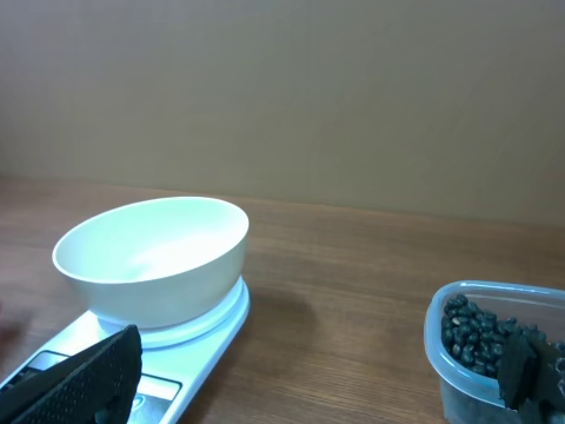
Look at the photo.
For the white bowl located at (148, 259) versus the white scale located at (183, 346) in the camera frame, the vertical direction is up.
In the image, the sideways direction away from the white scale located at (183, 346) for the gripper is right.
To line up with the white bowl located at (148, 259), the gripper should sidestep left.
